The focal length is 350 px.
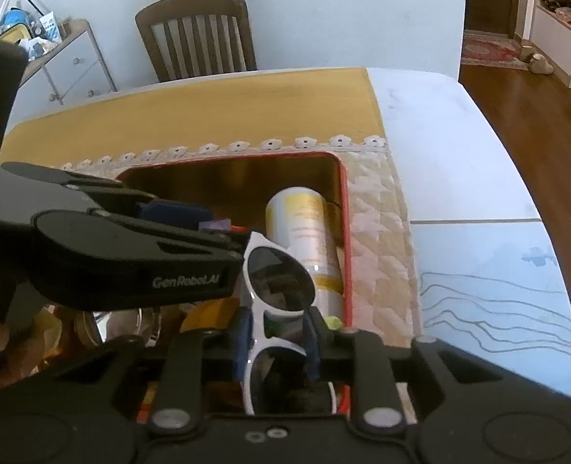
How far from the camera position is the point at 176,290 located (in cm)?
11.8

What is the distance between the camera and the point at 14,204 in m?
0.098

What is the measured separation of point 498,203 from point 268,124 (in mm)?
249

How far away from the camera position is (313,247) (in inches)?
8.19

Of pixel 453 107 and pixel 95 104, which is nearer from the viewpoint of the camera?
pixel 453 107

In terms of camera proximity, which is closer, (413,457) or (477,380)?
(413,457)

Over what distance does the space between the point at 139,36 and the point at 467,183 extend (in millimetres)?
1176

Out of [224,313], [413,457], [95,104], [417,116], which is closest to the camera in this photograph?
[413,457]

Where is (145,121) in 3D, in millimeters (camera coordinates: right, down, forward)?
(-184, -147, 431)

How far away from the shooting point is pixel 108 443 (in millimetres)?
46

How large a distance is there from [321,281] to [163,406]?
0.141m

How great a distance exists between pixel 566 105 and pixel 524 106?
14.87 inches

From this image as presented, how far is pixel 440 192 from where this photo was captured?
0.291m

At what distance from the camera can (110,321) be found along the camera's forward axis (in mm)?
194

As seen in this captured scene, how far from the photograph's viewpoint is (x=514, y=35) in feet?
6.756

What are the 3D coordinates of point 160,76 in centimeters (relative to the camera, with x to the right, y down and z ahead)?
(-43.9, -55.0, 112.8)

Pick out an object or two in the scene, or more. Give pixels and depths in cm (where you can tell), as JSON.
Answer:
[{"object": "red-rimmed tin", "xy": [346, 212], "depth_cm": 20.6}, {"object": "white sunglasses", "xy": [274, 313]}]

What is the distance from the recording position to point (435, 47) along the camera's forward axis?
101.0 centimetres
